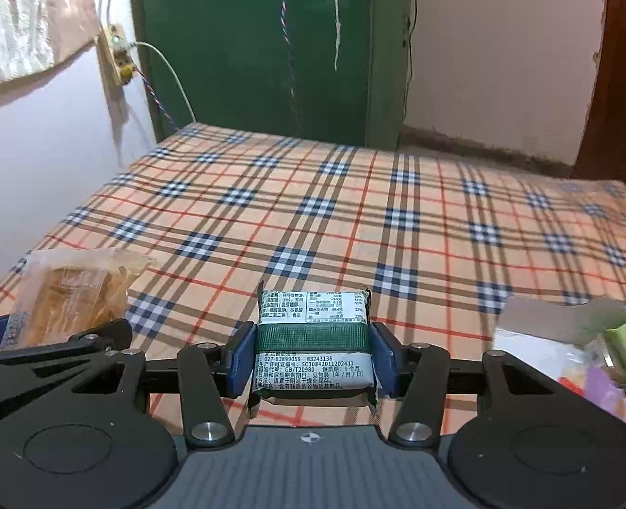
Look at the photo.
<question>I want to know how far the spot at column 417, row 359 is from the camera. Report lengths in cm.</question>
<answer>9.3 cm</answer>
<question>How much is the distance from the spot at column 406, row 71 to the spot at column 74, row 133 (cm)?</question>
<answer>103.1 cm</answer>
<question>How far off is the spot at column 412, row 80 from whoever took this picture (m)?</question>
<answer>1.280 m</answer>
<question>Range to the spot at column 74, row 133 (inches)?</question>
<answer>24.3 in</answer>
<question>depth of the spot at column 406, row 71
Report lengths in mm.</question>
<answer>1050 mm</answer>
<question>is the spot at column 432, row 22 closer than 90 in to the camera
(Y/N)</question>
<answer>Y</answer>
